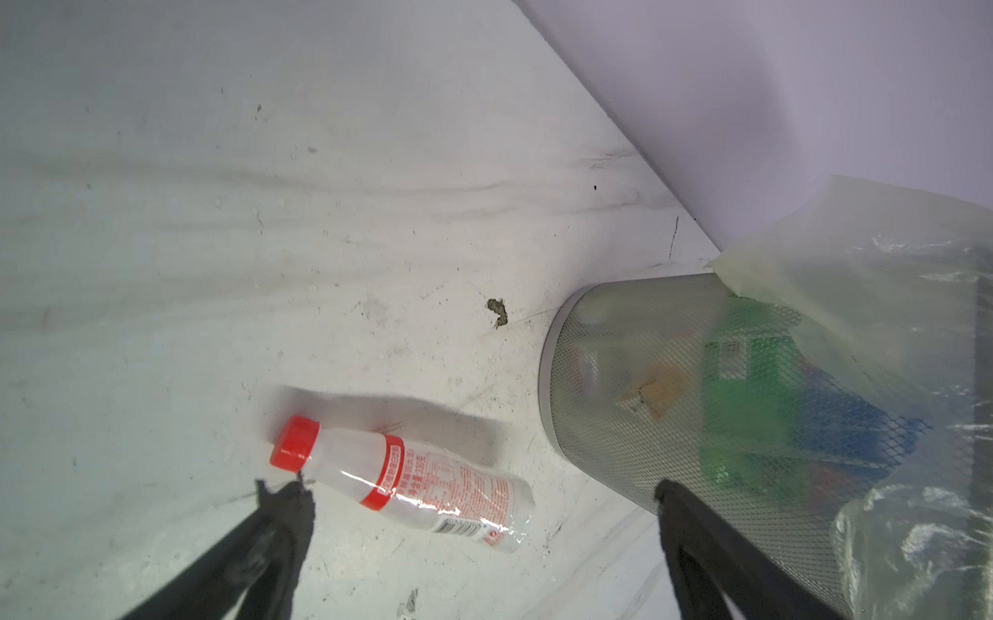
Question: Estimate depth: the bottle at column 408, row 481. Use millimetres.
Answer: 234 mm.

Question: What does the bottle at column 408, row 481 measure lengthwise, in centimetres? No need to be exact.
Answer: 20 cm.

